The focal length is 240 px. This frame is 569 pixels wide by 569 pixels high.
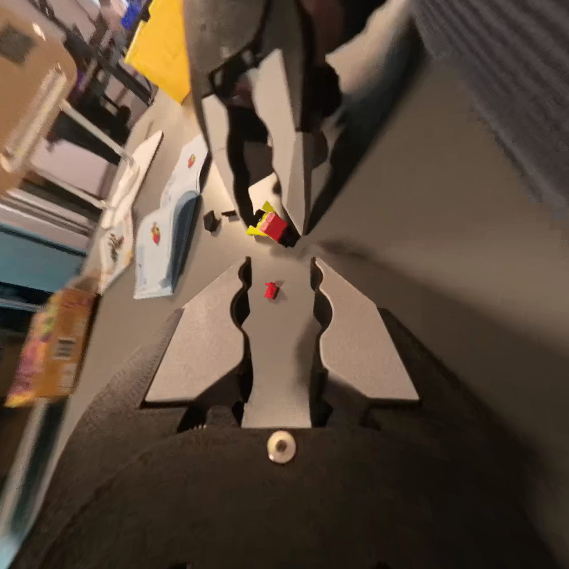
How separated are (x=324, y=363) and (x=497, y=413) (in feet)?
0.246

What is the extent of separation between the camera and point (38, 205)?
360.6 cm

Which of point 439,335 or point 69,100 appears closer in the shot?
point 439,335

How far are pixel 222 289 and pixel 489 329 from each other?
0.374 feet

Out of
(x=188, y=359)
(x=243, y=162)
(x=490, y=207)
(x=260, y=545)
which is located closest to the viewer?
(x=260, y=545)

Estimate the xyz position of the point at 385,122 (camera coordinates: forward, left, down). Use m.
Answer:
(0.168, -0.071, -0.114)

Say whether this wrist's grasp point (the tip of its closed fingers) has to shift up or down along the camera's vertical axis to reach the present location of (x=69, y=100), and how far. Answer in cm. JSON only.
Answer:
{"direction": "up", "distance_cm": 134.2}

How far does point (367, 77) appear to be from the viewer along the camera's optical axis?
0.194 m

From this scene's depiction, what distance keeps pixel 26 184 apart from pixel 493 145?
10.117 ft

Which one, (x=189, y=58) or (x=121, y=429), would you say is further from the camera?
(x=189, y=58)

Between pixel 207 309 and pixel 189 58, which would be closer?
pixel 207 309

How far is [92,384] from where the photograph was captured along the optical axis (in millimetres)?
320

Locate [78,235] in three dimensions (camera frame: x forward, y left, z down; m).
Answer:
(3.676, 3.165, -0.751)

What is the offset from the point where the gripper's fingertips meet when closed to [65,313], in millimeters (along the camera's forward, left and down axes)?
(221, 342, 60)

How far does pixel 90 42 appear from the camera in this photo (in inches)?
78.65

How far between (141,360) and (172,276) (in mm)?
223

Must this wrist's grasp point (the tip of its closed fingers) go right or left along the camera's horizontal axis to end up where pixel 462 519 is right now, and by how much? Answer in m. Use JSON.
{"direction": "right", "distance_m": 0.030}

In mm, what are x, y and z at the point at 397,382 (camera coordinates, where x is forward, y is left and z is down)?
(67, -32, 28)

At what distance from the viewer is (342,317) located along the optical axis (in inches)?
3.55

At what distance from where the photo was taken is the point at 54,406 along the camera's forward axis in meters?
0.381

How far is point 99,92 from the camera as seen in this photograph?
72.98 inches

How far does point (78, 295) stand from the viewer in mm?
394

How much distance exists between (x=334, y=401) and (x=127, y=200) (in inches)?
23.04

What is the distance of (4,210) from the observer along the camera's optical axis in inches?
120.49

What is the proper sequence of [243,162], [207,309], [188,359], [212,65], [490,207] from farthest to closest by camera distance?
[243,162] > [212,65] > [490,207] > [207,309] > [188,359]

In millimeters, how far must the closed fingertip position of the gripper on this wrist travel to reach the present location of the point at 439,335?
91

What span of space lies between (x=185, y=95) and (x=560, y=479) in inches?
26.79
